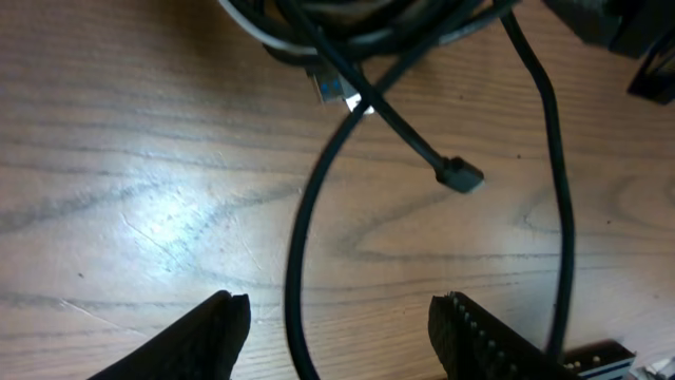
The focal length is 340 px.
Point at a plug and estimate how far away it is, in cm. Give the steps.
Position in the image: (460, 175)
Endpoints: (451, 188), (467, 163)
Apparent span = sqrt((467 - 451)**2 + (188 - 163)**2) = 30 px
Physical span ~ 1.9 cm
Distance = focal length * physical span / apparent span = 340 * 1.9 / 30 = 21.5 cm
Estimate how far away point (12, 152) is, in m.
0.139
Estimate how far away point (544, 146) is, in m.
0.239
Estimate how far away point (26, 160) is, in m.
0.142
